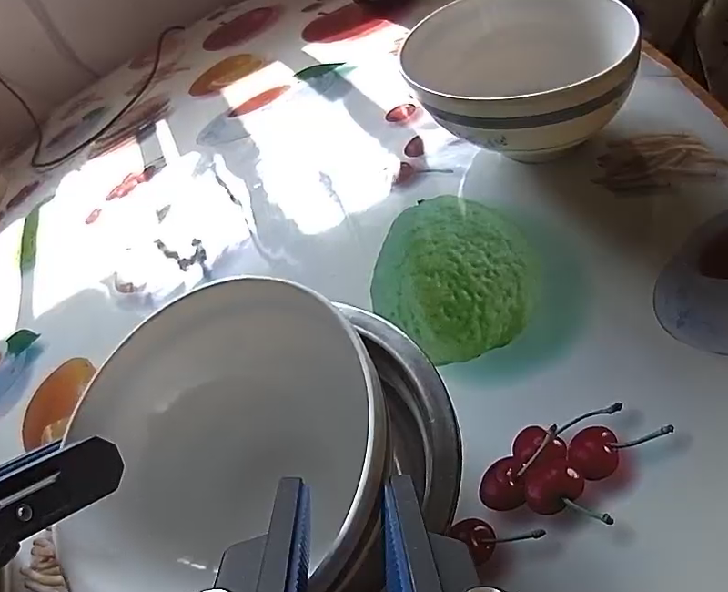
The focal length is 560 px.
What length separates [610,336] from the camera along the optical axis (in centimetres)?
19.3

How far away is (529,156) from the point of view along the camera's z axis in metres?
0.251

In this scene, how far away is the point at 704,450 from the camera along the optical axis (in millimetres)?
155

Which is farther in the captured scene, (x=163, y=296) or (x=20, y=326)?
(x=20, y=326)

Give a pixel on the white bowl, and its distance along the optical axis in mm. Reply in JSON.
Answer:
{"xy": [227, 404], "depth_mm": 174}

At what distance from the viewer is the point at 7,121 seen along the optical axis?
644 millimetres

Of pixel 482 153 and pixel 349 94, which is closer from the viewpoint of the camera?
pixel 482 153

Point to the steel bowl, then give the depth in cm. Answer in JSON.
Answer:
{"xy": [422, 413], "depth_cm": 15.7}

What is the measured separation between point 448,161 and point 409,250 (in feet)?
0.197

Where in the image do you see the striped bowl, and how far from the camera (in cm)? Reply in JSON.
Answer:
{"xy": [520, 75], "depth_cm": 26.4}

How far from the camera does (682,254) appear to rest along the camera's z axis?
0.200 meters

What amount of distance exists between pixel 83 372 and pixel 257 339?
17.8 cm

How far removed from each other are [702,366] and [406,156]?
0.610 feet

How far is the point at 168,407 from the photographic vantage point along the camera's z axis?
0.176 metres

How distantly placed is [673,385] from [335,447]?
0.391ft

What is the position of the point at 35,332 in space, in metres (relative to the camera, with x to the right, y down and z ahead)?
(-0.225, 0.021, 0.337)

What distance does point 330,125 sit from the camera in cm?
34.4

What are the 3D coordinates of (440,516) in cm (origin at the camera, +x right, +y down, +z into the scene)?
(2.1, 5.8, 13.9)

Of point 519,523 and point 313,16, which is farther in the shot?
point 313,16

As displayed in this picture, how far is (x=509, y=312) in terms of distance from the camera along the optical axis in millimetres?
215

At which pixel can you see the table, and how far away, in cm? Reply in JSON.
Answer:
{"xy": [682, 505], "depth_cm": 14.8}
